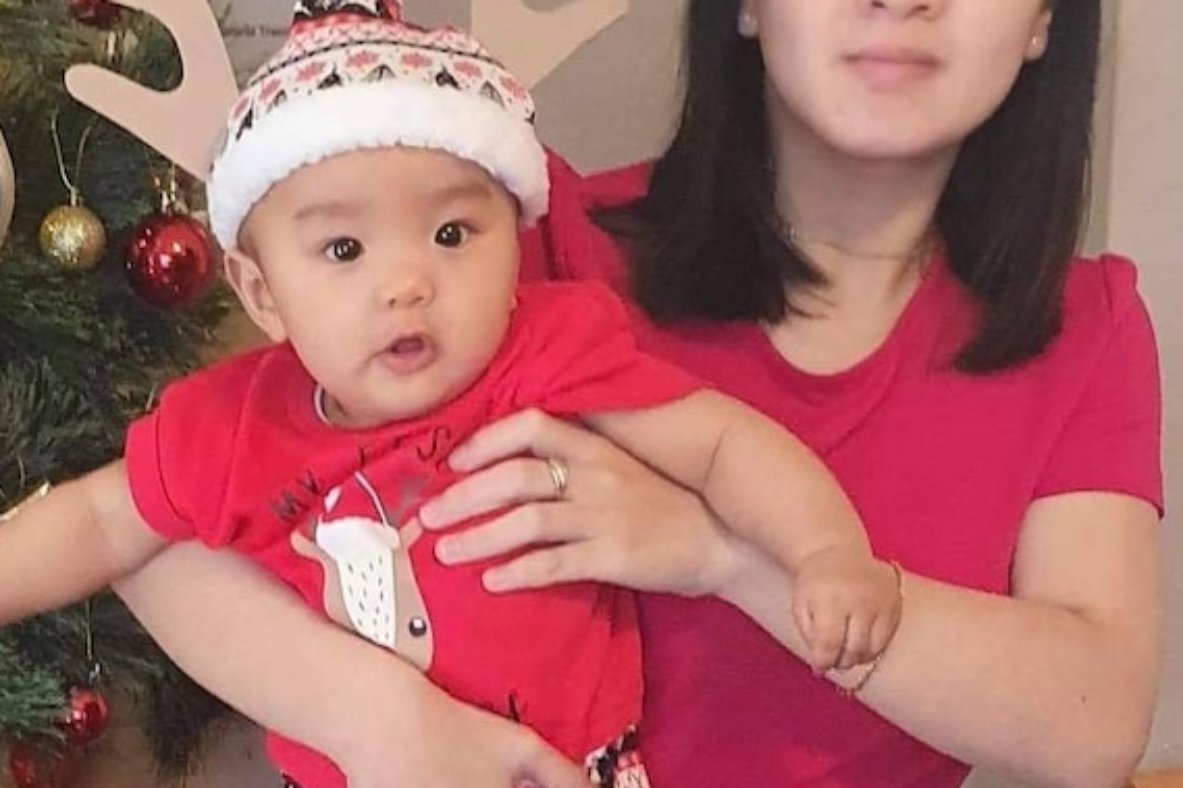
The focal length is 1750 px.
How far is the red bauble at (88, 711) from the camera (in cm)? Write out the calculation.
Opposite edges: (83, 685), (83, 744)
Physical size ≈ 4.9 cm
Apparent size = 744 - 685 = 59 px
Depth = focal length * physical size / apparent size = 1750 * 4.9 / 59 = 145.3 cm
